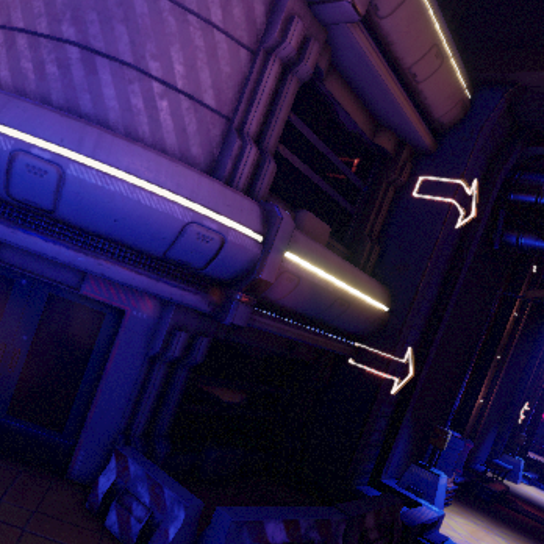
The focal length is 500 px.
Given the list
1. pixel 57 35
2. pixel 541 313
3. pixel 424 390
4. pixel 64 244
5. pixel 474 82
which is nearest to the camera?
pixel 64 244

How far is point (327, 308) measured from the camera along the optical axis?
359 inches

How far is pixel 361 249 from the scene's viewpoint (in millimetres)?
11249

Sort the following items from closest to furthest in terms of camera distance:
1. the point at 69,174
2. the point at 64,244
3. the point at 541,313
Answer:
the point at 69,174 → the point at 64,244 → the point at 541,313

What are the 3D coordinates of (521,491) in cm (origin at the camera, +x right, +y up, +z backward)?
(982, -896, -2177)

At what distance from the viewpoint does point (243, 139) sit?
23.9ft

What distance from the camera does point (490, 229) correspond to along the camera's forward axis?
49.5ft

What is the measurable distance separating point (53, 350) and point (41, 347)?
7.5 inches

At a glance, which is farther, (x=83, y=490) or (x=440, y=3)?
(x=440, y=3)

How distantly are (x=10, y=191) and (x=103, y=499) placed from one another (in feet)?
13.5

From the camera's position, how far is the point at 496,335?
60.0 ft

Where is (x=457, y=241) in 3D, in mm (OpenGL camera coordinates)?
(4177, 662, -12679)

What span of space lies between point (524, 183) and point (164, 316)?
10.9 meters

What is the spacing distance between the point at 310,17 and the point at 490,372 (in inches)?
567

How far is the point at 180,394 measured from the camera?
7603mm

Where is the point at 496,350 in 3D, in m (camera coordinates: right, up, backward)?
(7.28, -2.71, -18.15)

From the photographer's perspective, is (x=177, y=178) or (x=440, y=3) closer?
(x=177, y=178)

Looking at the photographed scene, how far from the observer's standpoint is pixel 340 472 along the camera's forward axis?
10.7 metres

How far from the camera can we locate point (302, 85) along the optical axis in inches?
348

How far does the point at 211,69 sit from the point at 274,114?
1224mm

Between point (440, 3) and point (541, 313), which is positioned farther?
point (541, 313)

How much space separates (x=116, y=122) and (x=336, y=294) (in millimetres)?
4701

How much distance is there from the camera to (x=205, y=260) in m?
6.44
